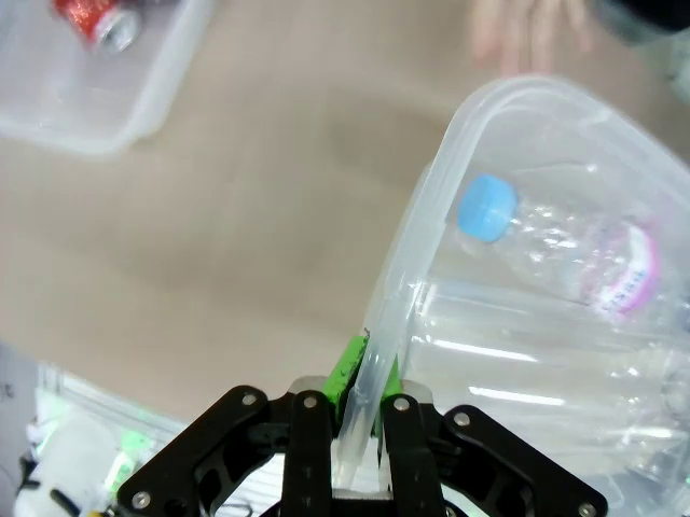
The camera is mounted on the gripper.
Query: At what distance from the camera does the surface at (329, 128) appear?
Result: Maybe 341 mm.
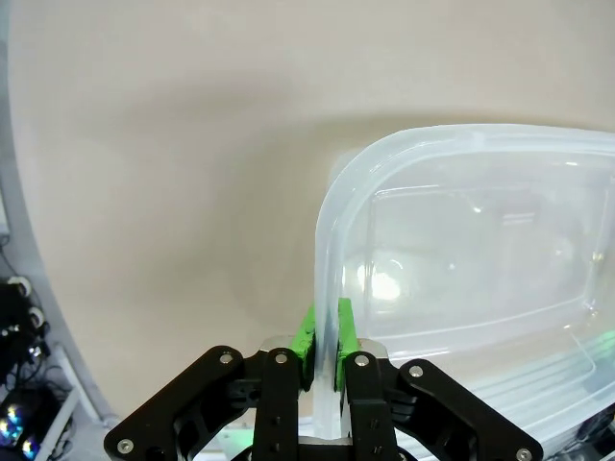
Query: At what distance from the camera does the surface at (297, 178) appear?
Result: Maybe 207 mm.
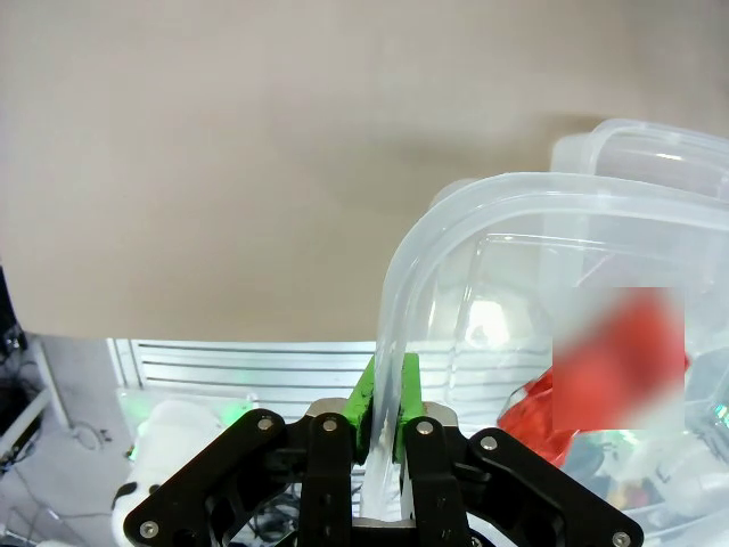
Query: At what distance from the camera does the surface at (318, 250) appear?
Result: Maybe 374 mm.
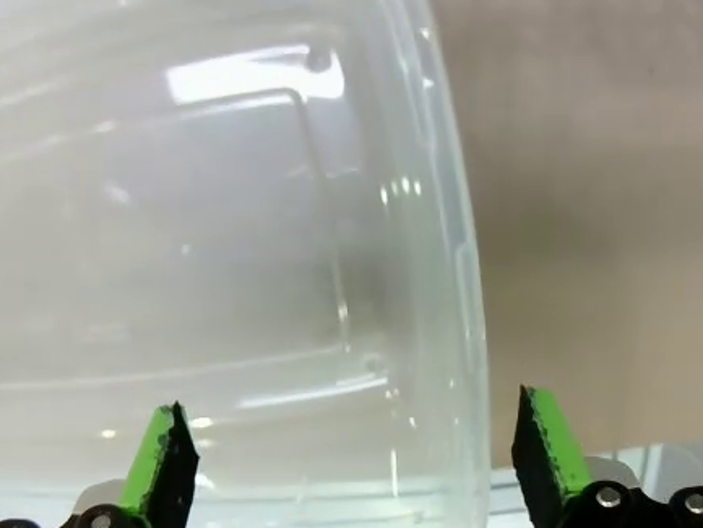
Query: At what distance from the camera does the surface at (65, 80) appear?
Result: Maybe 220 mm.
